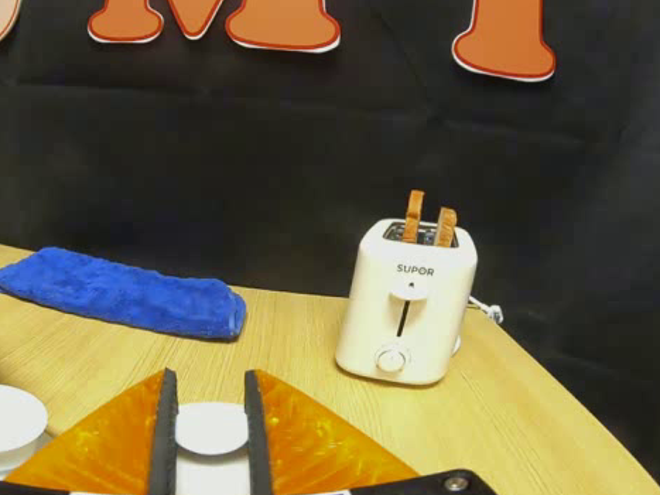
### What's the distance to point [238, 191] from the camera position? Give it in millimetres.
583mm.

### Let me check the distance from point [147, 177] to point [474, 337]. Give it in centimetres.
50.1cm.

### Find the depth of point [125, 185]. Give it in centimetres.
58.1cm.

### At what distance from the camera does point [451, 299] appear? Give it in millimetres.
398mm.

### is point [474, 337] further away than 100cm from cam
Nope.

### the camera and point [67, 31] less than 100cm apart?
Yep.

